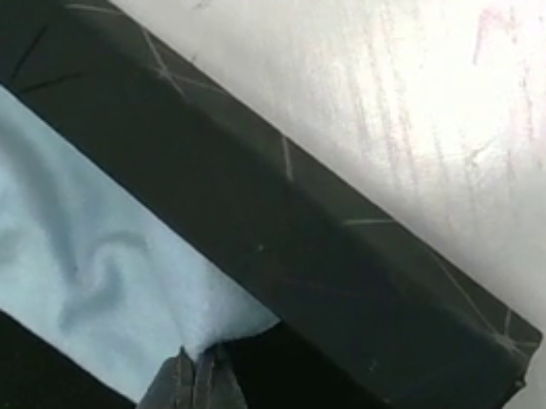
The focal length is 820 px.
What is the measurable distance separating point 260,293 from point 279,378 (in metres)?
0.024

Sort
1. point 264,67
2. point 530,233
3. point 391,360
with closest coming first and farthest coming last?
point 391,360 → point 530,233 → point 264,67

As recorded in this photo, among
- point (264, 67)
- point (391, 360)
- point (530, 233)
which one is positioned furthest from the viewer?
point (264, 67)

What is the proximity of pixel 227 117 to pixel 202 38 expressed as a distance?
29 millimetres

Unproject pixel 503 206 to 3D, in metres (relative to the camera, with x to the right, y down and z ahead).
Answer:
(0.041, 0.001, 0.148)

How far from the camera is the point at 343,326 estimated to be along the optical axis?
0.129 meters

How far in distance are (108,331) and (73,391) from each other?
2.2 cm

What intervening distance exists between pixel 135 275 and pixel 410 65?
2.62 inches

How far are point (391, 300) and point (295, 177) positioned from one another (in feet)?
0.091

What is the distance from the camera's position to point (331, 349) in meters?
0.129

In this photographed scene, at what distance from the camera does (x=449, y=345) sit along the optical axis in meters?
0.126

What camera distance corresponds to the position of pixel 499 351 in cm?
12.5

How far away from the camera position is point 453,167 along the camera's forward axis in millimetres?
152

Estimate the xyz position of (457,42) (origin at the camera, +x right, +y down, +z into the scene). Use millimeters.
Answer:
(33, -29, 150)

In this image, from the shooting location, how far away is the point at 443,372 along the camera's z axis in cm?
12.5

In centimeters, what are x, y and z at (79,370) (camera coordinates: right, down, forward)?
(-4.3, 3.7, 17.7)

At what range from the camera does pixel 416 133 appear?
0.506 ft

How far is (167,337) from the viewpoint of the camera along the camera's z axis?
0.158 metres

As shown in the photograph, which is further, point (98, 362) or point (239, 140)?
point (98, 362)

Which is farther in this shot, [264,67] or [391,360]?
[264,67]

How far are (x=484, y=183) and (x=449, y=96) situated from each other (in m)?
0.017

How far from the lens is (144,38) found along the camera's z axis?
0.166m
